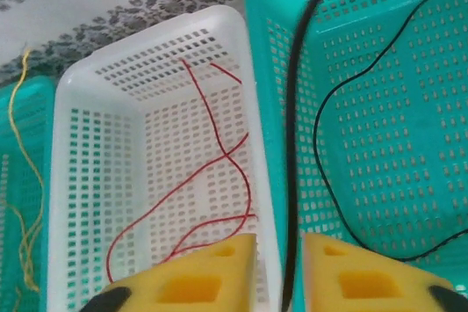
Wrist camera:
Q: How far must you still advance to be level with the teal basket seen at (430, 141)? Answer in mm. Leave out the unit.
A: 228
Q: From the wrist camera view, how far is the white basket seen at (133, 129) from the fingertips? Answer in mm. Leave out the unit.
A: 436
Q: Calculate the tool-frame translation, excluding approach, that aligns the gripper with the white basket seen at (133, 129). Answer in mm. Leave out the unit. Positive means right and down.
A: (-199, 149)
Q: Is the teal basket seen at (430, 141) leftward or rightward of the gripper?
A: right
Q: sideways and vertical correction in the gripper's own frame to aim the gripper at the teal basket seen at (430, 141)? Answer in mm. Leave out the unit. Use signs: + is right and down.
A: (152, 96)
